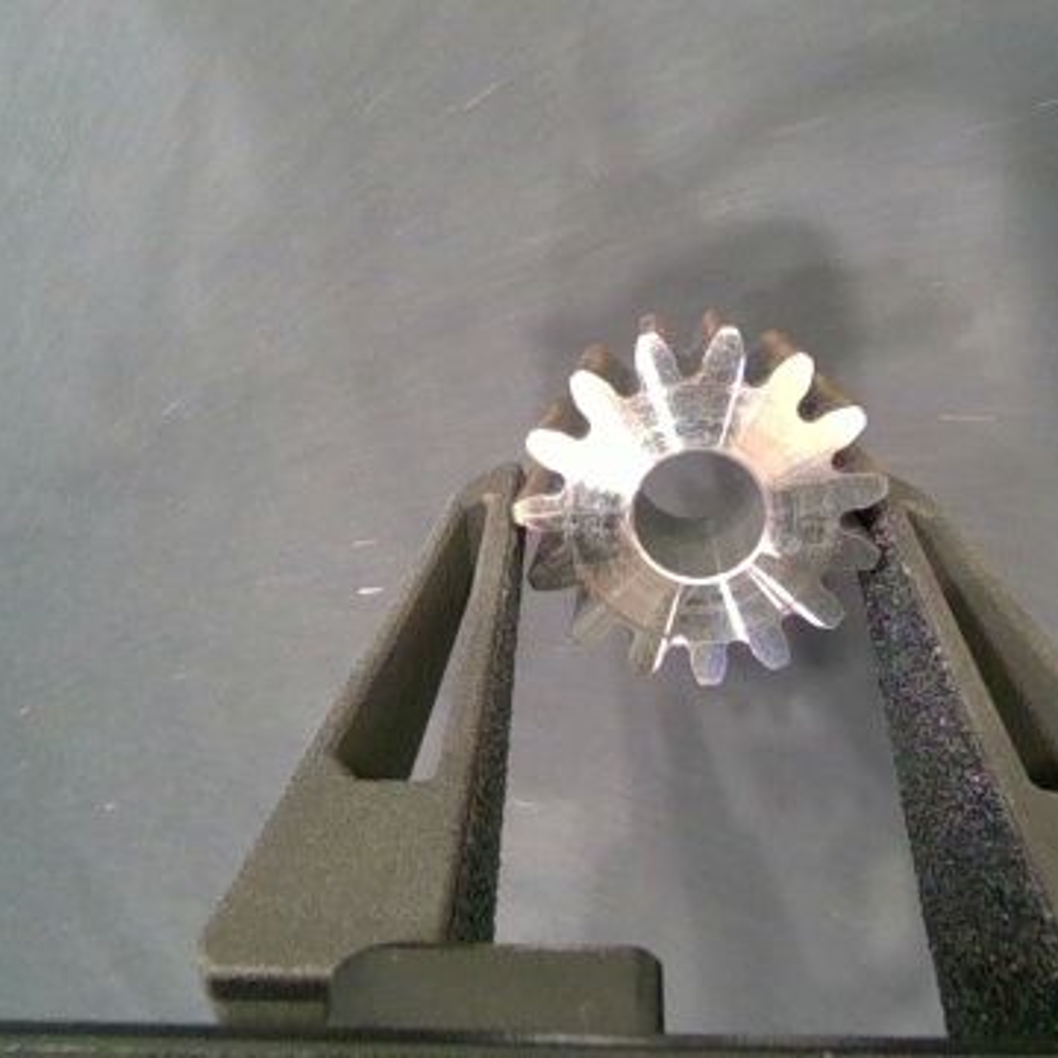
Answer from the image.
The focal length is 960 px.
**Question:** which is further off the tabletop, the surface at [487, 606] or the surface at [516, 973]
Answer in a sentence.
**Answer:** The surface at [516, 973] is higher.

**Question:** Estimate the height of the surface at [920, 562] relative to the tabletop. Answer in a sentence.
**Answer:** Its height is 8.3 centimeters.

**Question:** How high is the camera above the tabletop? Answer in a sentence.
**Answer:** It's 18.3 centimeters up.

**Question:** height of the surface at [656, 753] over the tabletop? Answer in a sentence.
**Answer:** It's 0.0 centimeters up.

